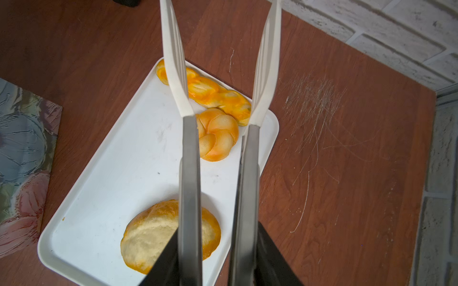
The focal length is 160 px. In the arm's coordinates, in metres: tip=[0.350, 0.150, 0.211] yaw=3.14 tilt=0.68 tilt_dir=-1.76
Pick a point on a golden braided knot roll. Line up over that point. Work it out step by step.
Golden braided knot roll: pixel (217, 125)
Spot straight below the gripper: (222, 231)
Offset right in the image ≈ 0.015 m (measured in the arm's xy plane; from this camera angle, the point appears left of the landing spot)
Offset up in the image ≈ 0.107 m
Image right, in the arm's axes = (cos(yaw), sin(yaw)) = (cos(3.14), sin(3.14)) = (-1.000, 0.002)
Image up, in the arm's axes = (-sin(yaw), cos(yaw)) = (-0.002, -1.000)
Move = offset right × image right + offset up × image up = 0.015 × (-1.000, 0.002) + 0.107 × (-0.002, -1.000) = (-0.015, -0.107) m
Target = tip + move = (0.350, 0.150) + (-0.015, -0.107) = (0.335, 0.043) m
Length of the move = √((-0.015)² + (-0.107)²) = 0.108 m
Lined up before the move (within 0.02 m)? 0.108 ≥ 0.02, so no
